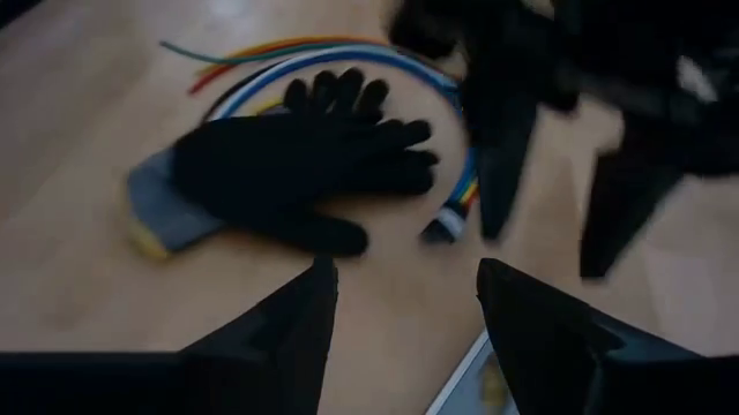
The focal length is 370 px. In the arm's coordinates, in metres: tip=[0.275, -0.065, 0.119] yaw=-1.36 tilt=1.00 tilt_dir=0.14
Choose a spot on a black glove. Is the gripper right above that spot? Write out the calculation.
Black glove: at (301, 173)
Going straight down, the gripper lands at: (366, 378)
Offset right in the image ≈ -0.047 m
Offset up in the image ≈ 0.119 m
Image right, in the arm's axes = (cos(yaw), sin(yaw)) = (cos(-1.36), sin(-1.36)) = (0.209, -0.978)
Image up, in the arm's axes = (-sin(yaw), cos(yaw)) = (0.978, 0.209)
Move = offset right × image right + offset up × image up = -0.047 × (0.209, -0.978) + 0.119 × (0.978, 0.209) = (0.107, 0.071) m
New position = tip + move = (0.275, -0.065) + (0.107, 0.071) = (0.382, 0.006) m
Distance to move = √(0.107² + 0.071²) = 0.128 m
Lined up (within 0.02 m)? 0.128 ≥ 0.02, so no
